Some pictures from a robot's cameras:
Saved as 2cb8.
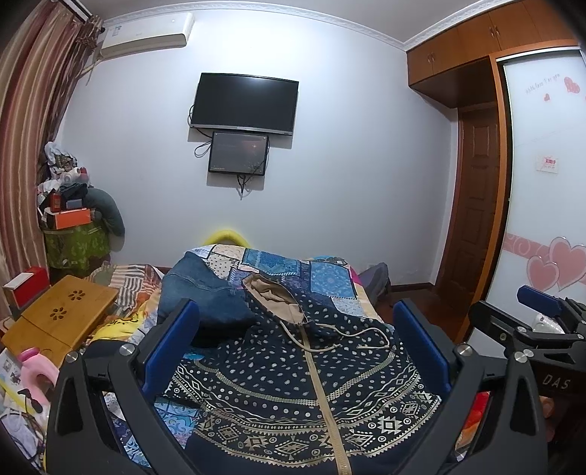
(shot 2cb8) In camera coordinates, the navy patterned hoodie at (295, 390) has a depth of 0.36 meters.
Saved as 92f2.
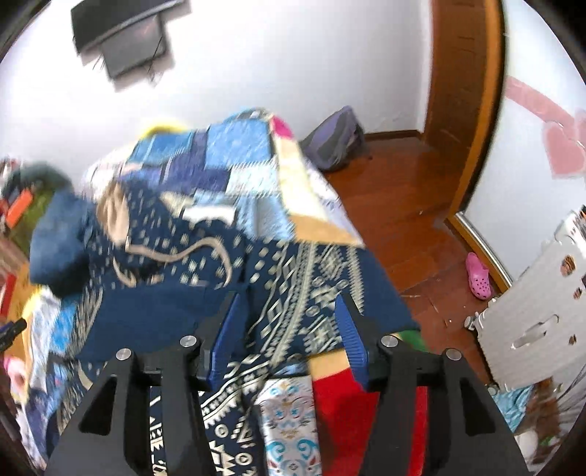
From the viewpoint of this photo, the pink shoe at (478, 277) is 0.71 meters away.
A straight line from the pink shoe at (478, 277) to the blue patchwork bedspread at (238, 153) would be 1.07 meters long.
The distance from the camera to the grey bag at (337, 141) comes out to 1.24 meters.
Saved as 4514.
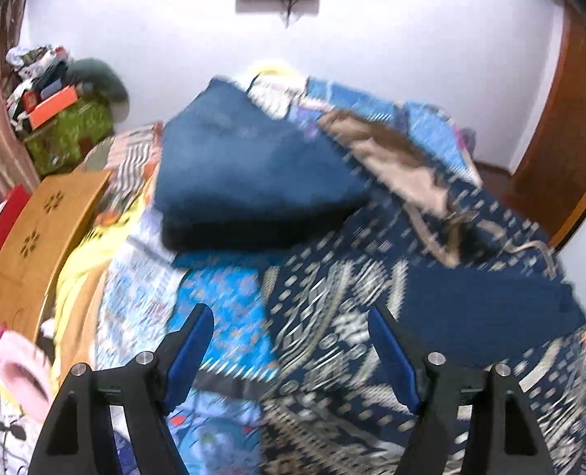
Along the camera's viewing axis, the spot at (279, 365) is 0.23 meters out.
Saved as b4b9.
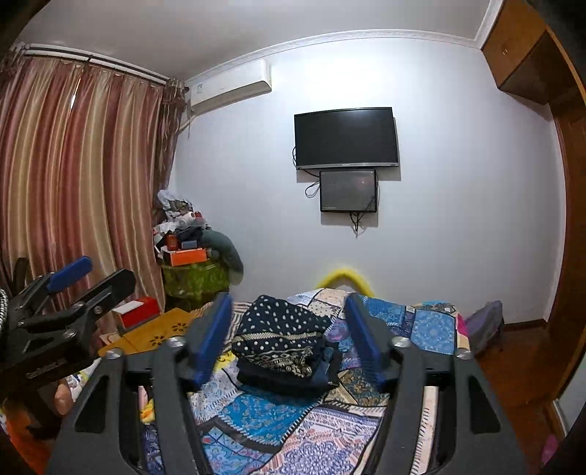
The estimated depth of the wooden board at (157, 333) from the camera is 0.82 meters.
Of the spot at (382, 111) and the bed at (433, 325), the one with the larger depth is the spot at (382, 111).
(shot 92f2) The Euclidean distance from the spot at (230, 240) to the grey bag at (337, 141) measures 1.19 meters.
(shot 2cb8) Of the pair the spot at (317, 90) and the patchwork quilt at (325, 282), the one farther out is the spot at (317, 90).
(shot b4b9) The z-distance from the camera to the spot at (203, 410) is 0.43 meters.
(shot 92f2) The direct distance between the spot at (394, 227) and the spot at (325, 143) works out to 0.64 meters.
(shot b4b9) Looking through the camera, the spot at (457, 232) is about 1.24 meters away.
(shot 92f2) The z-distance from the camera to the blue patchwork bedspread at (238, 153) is 0.62 meters.
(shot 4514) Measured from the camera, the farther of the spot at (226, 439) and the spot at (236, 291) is the spot at (236, 291).
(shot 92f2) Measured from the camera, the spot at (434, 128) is 1.43 meters away.
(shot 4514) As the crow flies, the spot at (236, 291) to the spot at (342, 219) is 0.16 meters.
